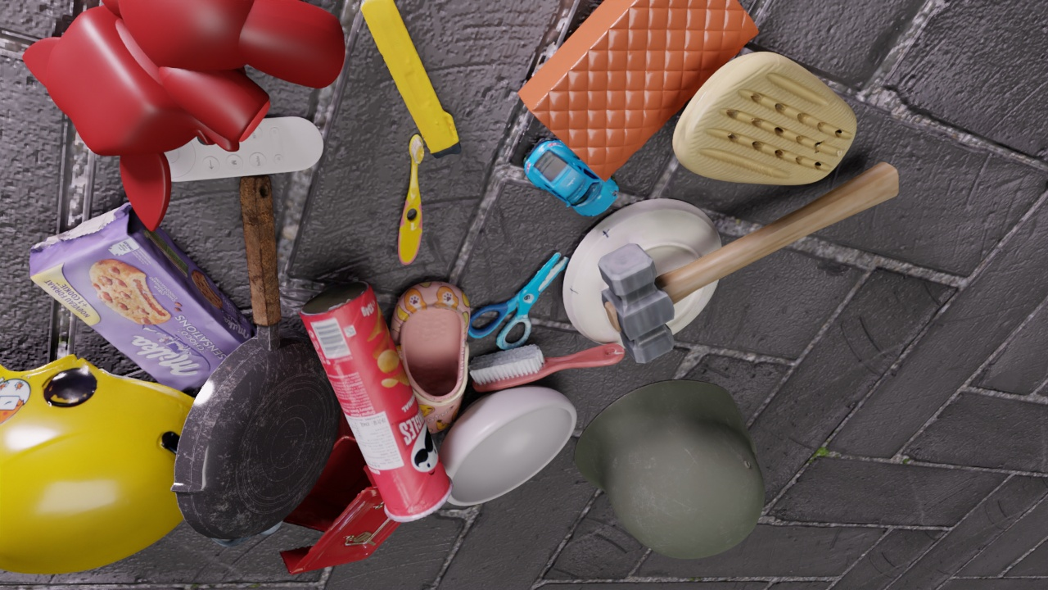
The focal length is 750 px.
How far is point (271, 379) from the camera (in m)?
0.656
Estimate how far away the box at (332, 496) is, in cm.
85.4
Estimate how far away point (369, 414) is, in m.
0.676
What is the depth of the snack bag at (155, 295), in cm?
65.5
